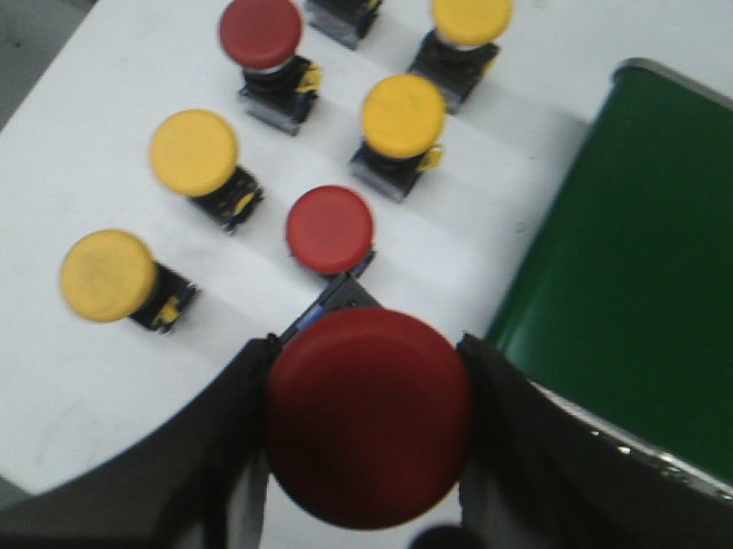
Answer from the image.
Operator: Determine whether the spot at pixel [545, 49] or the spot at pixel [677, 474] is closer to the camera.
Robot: spot at pixel [677, 474]
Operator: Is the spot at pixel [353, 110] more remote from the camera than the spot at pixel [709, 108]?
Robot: yes
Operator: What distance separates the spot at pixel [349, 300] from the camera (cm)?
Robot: 17.6
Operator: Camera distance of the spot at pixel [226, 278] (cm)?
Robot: 30.7
